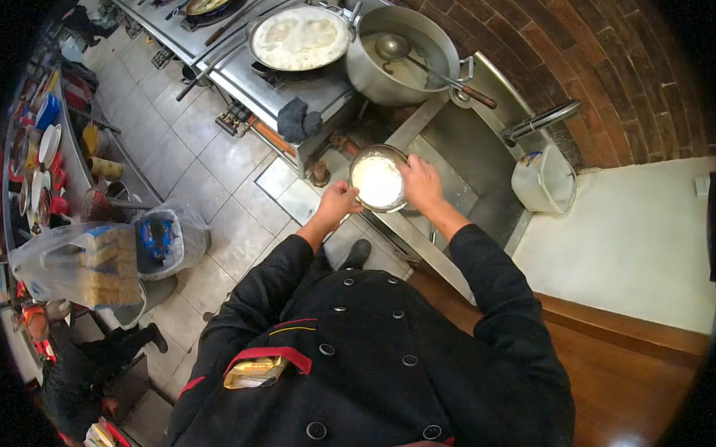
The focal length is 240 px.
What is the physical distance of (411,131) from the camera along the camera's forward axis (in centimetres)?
69.7

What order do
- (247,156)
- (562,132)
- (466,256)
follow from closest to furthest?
(466,256) < (562,132) < (247,156)

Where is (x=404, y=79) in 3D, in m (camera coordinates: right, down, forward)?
(0.160, -0.501, 0.714)

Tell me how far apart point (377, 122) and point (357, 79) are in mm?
813

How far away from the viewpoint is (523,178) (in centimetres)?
68.9

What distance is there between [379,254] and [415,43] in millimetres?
1208

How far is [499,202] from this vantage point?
100.4 centimetres

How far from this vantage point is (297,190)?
4.817ft

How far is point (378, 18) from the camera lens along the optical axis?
607 mm

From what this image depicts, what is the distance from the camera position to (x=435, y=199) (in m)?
0.487

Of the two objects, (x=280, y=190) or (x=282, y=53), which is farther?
(x=280, y=190)

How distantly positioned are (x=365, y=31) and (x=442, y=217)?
0.697 metres

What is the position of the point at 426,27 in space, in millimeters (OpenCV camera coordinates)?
(229, -666, 585)

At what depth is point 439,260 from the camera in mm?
711

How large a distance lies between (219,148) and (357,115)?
93.2cm

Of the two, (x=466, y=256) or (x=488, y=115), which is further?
(x=488, y=115)

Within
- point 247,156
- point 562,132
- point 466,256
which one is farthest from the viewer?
point 247,156

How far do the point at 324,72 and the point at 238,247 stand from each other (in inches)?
44.79

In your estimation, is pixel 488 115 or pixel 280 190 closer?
pixel 488 115

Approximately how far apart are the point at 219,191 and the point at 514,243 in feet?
5.316

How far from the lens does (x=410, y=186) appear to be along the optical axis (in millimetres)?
509

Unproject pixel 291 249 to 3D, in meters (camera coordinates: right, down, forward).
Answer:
(-0.124, 0.048, 0.435)

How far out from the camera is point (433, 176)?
502mm
